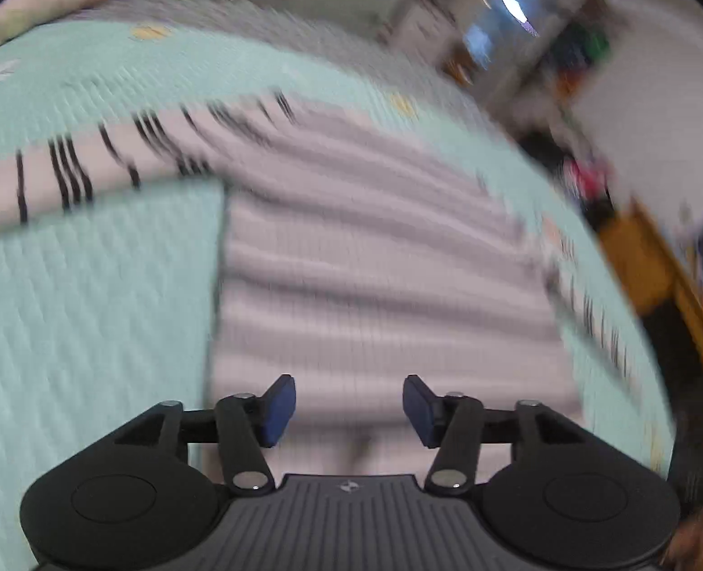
Find a striped shirt. Give the pixel, then the depth in centimetres.
x=377, y=274, 26.4 cm
which one closer to camera, the surface at x=165, y=384 or the surface at x=546, y=88?
the surface at x=165, y=384
The mint quilted bedspread at x=96, y=310 or the surface at x=510, y=352: which one is nearer the camera?
the mint quilted bedspread at x=96, y=310
Camera distance of the surface at x=523, y=247?
43.9 cm
